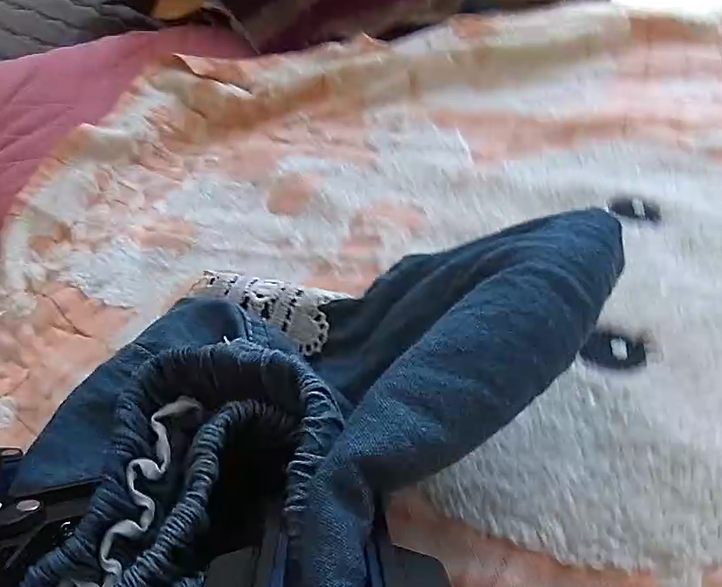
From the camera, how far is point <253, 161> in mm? approximately 484 millimeters
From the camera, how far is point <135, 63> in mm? approximately 612 millimeters
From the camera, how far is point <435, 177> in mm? approximately 366 millimeters
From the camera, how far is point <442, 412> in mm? approximately 117 millimeters
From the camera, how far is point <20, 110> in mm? approximately 522 millimeters
